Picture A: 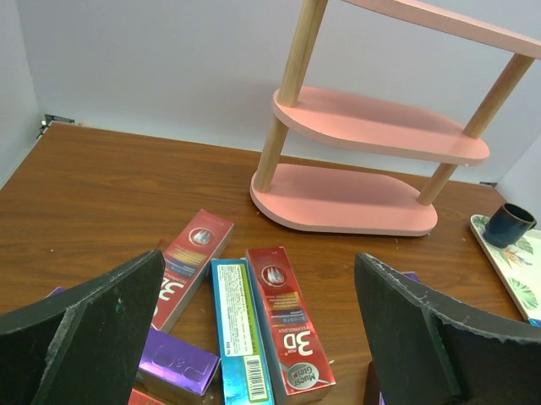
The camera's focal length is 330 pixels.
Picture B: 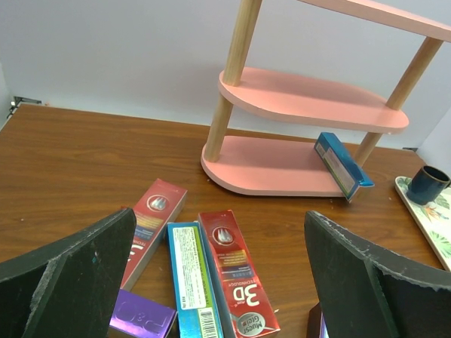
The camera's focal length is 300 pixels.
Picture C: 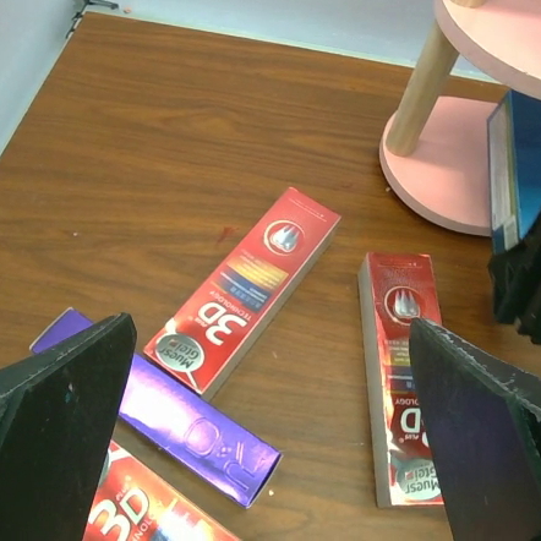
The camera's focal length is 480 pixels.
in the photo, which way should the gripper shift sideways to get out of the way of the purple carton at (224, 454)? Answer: right
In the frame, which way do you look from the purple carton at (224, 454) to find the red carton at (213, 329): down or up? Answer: up
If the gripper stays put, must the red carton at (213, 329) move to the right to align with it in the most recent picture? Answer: yes
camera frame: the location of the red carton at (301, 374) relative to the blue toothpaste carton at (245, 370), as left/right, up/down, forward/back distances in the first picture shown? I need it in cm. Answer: right 5.8 centimetres, down 1.0 centimetres, forward 1.1 centimetres
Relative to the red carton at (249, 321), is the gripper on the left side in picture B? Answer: yes
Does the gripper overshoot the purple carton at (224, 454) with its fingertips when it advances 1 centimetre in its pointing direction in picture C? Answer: no
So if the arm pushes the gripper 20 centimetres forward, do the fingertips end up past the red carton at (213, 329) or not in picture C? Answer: yes
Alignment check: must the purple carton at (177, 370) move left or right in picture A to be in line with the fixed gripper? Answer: right
